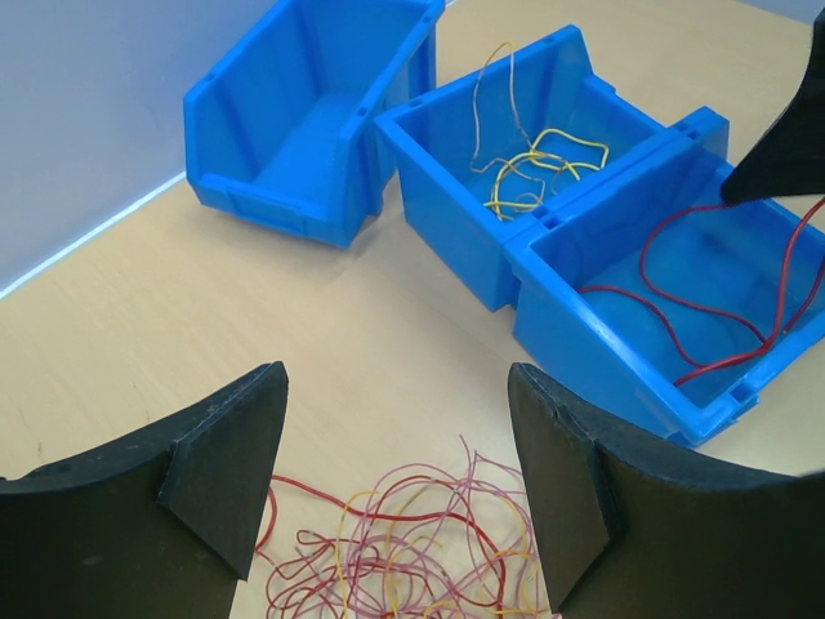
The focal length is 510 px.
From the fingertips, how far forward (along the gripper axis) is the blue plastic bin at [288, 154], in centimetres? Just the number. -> 37.2
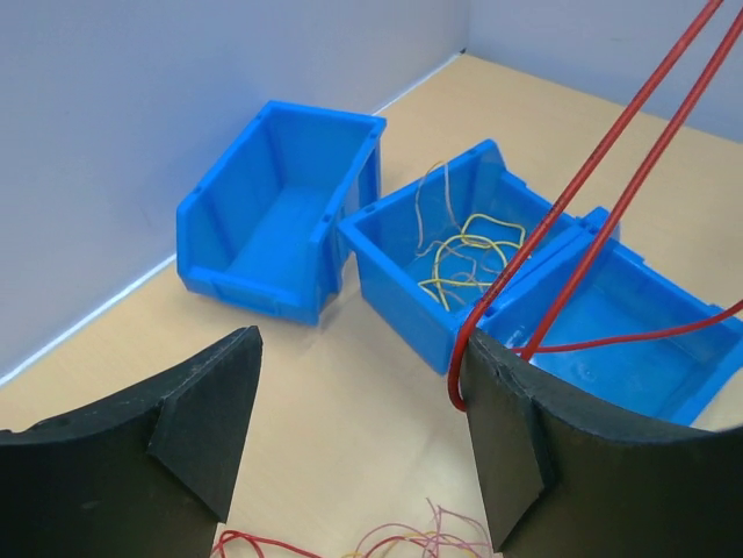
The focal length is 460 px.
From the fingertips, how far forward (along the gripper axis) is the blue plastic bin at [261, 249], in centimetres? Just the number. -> 29.5
